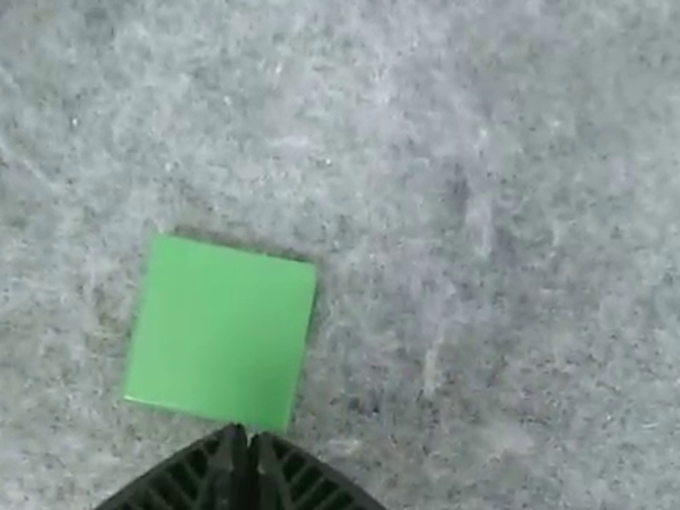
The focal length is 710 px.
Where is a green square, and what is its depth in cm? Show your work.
Location: (222, 334)
Opposite edges: (202, 416), (237, 248)
Span in the image = sqrt((237 - 202)^2 + (416 - 248)^2) = 172 px
True span: about 3.6 cm
Distance from the camera = focal length * true span / span in the image = 710 * 3.6 / 172 = 14.9 cm
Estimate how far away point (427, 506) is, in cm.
15.8
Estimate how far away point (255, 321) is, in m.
0.151
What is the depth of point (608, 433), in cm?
16.5
